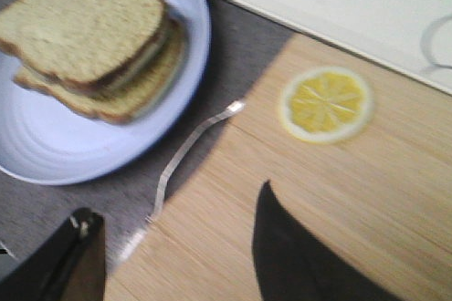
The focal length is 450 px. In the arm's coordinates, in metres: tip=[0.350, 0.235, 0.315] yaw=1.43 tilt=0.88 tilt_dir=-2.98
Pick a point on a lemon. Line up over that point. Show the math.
Lemon: at (327, 102)
Spot straight below the gripper: (282, 298)
Gap right in the picture ≈ 0.045 m
Gap up in the picture ≈ 0.116 m
Picture right, in the arm's axes = (cos(yaw), sin(yaw)) = (cos(1.43), sin(1.43)) = (0.140, 0.990)
Picture up, in the arm's axes = (-sin(yaw), cos(yaw)) = (-0.990, 0.140)
Move = gap right * picture right + gap up * picture up = 0.045 * (0.140, 0.990) + 0.116 * (-0.990, 0.140) = (-0.109, 0.061) m
Target = tip + move = (0.350, 0.235) + (-0.109, 0.061) = (0.241, 0.296) m
Length of the move = sqrt((-0.109)^2 + 0.061^2) = 0.125 m
Lined up to begin with (within 0.02 m)? 0.125 >= 0.02, so no
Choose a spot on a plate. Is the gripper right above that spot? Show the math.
Plate: at (30, 136)
Spot straight below the gripper: (282, 298)
Gap right in the picture ≈ -0.205 m
Gap up in the picture ≈ 0.142 m
Picture right, in the arm's axes = (cos(yaw), sin(yaw)) = (cos(1.43), sin(1.43)) = (0.140, 0.990)
Picture up, in the arm's axes = (-sin(yaw), cos(yaw)) = (-0.990, 0.140)
Move = gap right * picture right + gap up * picture up = -0.205 * (0.140, 0.990) + 0.142 * (-0.990, 0.140) = (-0.169, -0.183) m
Target = tip + move = (0.350, 0.235) + (-0.169, -0.183) = (0.181, 0.052) m
Length of the move = sqrt((-0.169)^2 + (-0.183)^2) = 0.249 m
Lined up (within 0.02 m)? 0.249 >= 0.02, so no
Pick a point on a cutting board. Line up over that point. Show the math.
Cutting board: at (377, 193)
Spot straight below the gripper: (282, 298)
Gap right in the picture ≈ 0.063 m
Gap up in the picture ≈ 0.055 m
Picture right, in the arm's axes = (cos(yaw), sin(yaw)) = (cos(1.43), sin(1.43)) = (0.140, 0.990)
Picture up, in the arm's axes = (-sin(yaw), cos(yaw)) = (-0.990, 0.140)
Move = gap right * picture right + gap up * picture up = 0.063 * (0.140, 0.990) + 0.055 * (-0.990, 0.140) = (-0.046, 0.070) m
Target = tip + move = (0.350, 0.235) + (-0.046, 0.070) = (0.304, 0.305) m
Length of the move = sqrt((-0.046)^2 + 0.070^2) = 0.084 m
Lined up to begin with (within 0.02 m)? 0.084 >= 0.02, so no
